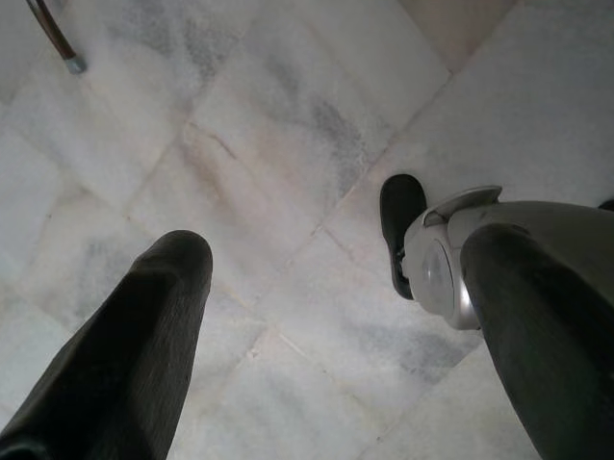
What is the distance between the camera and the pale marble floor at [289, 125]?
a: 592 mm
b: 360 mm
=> a
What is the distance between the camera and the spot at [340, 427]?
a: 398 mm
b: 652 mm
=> b
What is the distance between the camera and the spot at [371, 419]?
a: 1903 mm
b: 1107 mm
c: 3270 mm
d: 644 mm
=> d
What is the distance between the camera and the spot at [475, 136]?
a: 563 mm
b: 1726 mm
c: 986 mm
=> a
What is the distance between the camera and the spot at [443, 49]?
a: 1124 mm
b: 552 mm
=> b
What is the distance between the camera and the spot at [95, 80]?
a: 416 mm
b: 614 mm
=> b
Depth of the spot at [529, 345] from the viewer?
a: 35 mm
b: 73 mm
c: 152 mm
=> b
